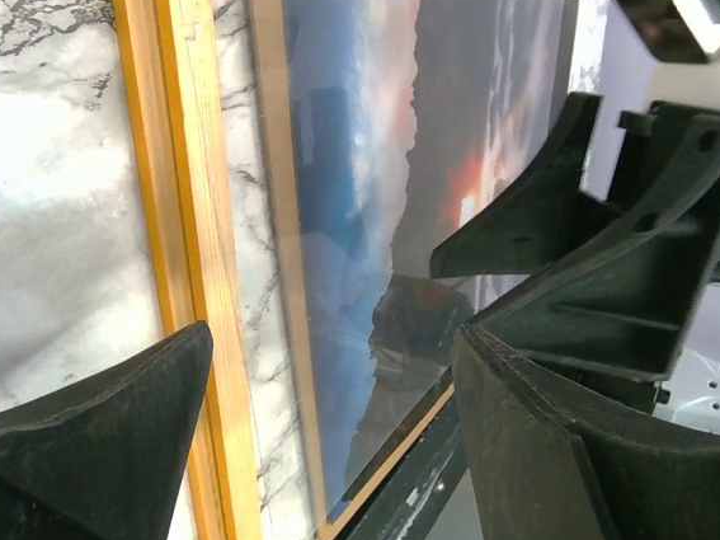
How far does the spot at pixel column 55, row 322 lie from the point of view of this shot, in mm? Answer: 148 mm.
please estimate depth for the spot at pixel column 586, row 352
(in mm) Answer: 206 mm.
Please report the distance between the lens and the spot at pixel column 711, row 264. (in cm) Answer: 17.9 cm.
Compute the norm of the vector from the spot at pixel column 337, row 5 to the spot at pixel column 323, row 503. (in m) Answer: 0.264 m.
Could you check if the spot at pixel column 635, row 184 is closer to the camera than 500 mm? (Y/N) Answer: Y.
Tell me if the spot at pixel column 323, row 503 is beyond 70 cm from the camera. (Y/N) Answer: N.
